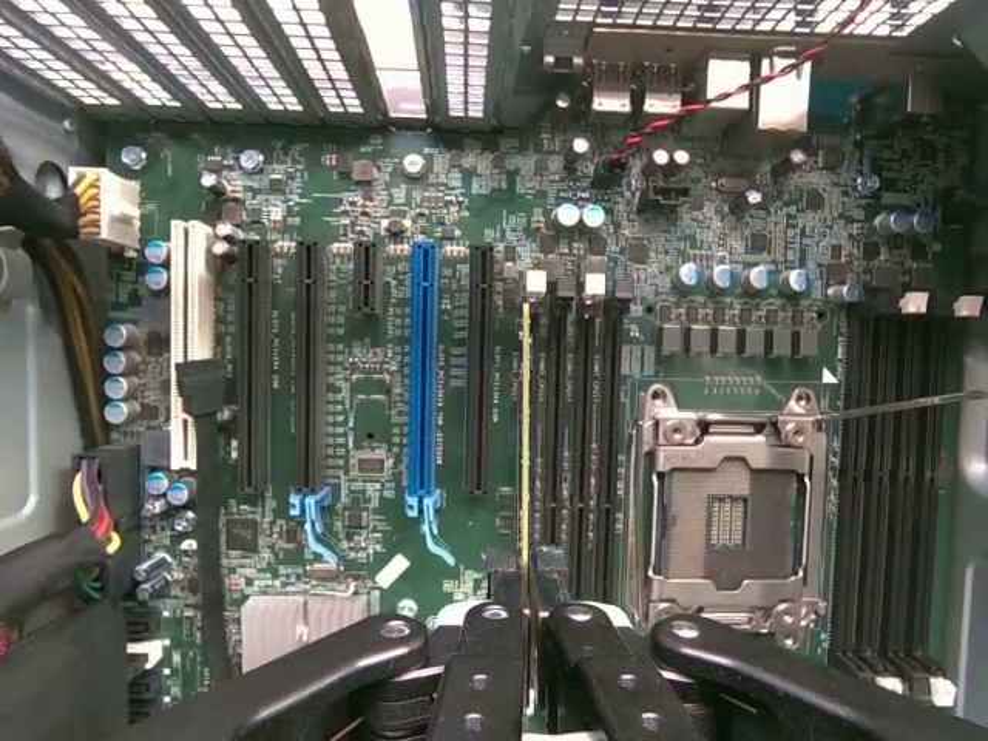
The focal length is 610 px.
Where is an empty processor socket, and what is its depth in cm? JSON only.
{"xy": [726, 511], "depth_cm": 23.0}
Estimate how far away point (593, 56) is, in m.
0.201
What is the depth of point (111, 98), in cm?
19.7
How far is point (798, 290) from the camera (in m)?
0.221
